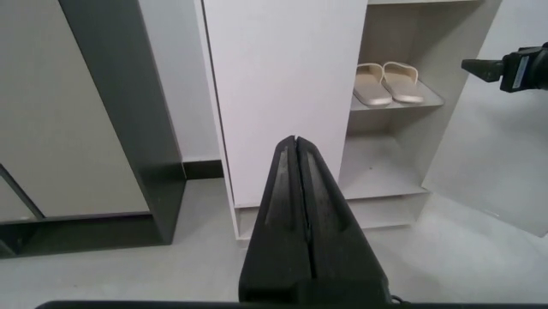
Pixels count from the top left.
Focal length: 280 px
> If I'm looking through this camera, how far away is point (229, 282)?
approximately 583 millimetres
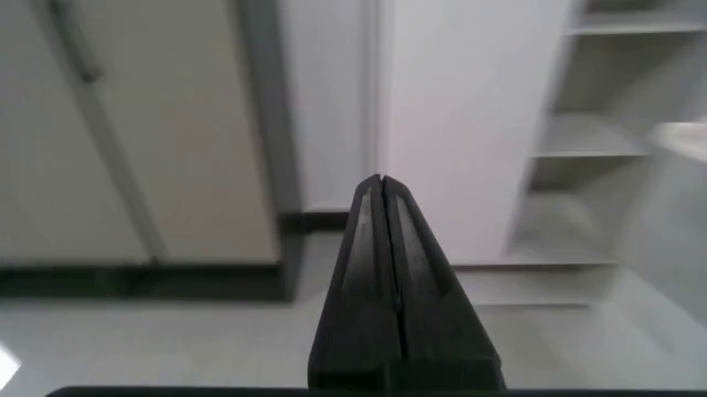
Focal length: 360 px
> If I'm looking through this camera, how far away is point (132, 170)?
approximately 511 millimetres
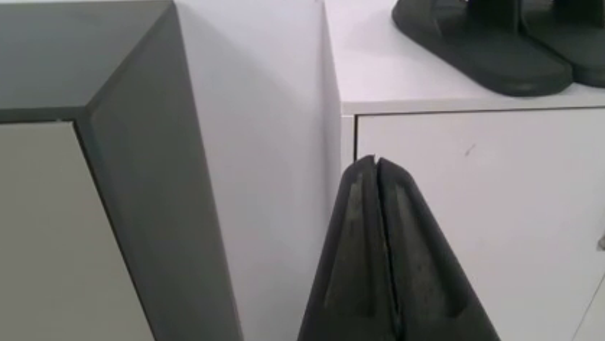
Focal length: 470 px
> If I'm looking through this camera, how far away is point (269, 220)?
approximately 674 millimetres
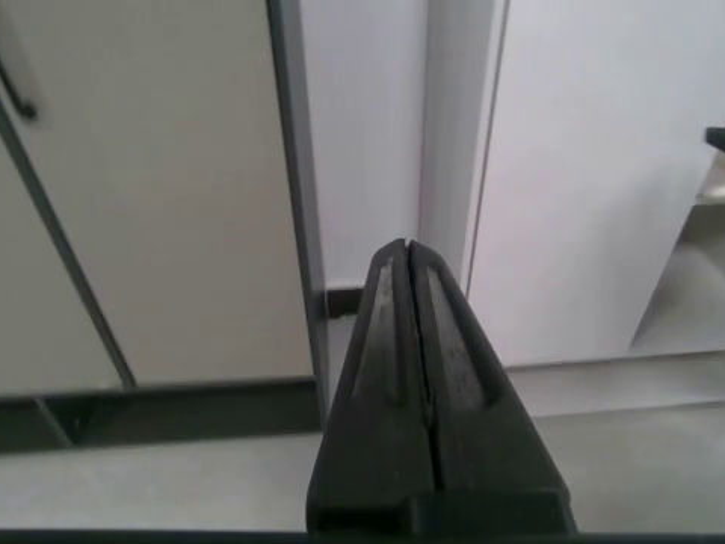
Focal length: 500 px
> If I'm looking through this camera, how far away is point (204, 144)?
approximately 409 millimetres
